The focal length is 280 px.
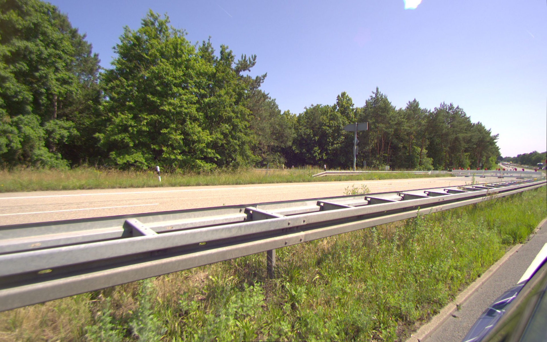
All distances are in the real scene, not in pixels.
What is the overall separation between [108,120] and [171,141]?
5231mm

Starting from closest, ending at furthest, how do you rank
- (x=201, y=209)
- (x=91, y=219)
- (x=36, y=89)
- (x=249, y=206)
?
(x=91, y=219)
(x=201, y=209)
(x=249, y=206)
(x=36, y=89)

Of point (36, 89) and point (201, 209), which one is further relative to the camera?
point (36, 89)

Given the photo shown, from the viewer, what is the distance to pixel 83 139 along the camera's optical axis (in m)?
24.2

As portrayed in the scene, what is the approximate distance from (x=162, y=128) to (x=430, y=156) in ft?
219

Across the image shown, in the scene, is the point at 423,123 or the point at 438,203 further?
the point at 423,123

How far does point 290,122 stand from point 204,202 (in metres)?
52.9

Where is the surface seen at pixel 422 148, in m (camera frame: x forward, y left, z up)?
(60.92, -32.85, 4.04)

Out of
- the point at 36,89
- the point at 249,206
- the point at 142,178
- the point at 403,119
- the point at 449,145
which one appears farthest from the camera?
the point at 449,145

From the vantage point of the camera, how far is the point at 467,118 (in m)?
71.7

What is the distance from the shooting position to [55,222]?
5.01 meters

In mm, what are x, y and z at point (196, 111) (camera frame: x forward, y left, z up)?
(21648, 5606, 4133)

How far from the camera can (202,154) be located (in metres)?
23.2

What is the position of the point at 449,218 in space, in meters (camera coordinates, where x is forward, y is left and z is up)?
(6.04, -3.84, -1.04)

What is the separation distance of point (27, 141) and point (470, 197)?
20251mm

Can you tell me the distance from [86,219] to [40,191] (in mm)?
7574

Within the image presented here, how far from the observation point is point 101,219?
214 inches

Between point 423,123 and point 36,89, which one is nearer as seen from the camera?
point 36,89

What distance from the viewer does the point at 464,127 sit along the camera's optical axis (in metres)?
67.3

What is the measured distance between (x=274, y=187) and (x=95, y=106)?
16.7m

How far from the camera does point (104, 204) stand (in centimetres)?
738

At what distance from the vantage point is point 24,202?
24.8 feet

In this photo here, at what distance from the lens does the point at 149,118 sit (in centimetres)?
1841
